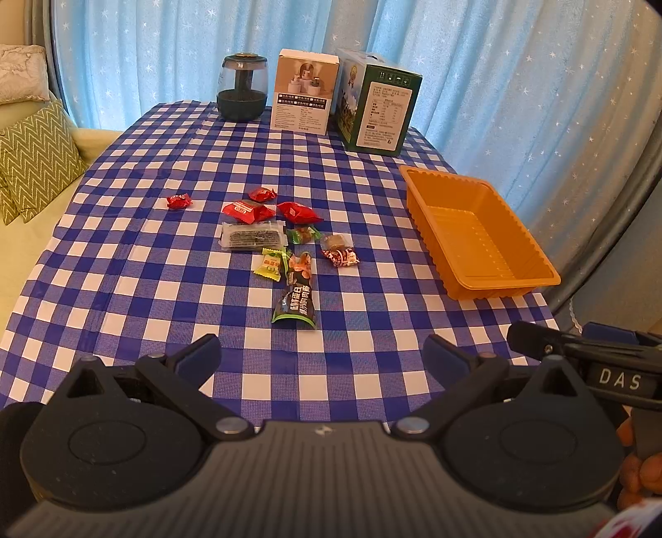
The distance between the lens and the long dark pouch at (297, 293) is three hundred forty-two millimetres.
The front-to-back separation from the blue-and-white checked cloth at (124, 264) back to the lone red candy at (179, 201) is eighty-two millimetres.
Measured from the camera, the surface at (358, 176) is five hundred seventy-three millimetres away.
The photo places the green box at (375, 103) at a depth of five hundred sixty-eight millimetres.
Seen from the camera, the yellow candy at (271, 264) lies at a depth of three hundred seventy-six millimetres.
